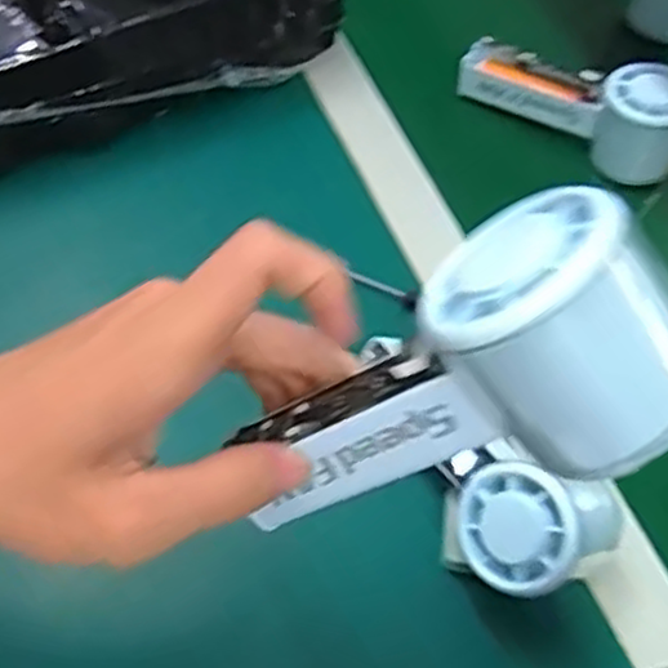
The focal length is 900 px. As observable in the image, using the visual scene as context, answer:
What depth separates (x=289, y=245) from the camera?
0.246 metres

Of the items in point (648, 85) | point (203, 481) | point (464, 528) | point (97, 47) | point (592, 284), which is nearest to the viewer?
point (592, 284)

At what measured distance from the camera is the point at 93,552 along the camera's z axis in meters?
0.248

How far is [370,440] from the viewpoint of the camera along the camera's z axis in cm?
26.9

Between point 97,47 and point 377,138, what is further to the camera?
point 377,138

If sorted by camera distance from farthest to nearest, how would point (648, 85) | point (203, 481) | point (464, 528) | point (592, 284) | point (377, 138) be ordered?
point (377, 138), point (648, 85), point (464, 528), point (203, 481), point (592, 284)

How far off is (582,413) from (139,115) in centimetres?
42.4

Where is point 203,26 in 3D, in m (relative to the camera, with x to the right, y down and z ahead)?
(-0.083, -0.194, 0.558)

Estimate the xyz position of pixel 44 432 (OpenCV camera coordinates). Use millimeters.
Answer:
(-81, 27, 246)

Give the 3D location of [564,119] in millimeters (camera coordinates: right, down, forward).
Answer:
(155, -145, 611)

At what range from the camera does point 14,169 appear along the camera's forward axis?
21.60 inches

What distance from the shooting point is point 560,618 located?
42.5cm

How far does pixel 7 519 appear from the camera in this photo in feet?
0.821

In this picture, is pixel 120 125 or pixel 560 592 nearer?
pixel 560 592

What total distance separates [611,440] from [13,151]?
0.433m

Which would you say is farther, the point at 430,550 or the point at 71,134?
the point at 71,134

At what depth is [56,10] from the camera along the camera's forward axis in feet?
1.920

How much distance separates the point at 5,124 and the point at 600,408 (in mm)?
419

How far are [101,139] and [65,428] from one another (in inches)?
14.39

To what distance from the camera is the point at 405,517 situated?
46.2cm

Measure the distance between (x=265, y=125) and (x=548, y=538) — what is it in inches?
13.97

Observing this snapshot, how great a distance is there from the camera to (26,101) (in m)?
0.519

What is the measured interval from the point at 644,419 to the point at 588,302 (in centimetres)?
3.5
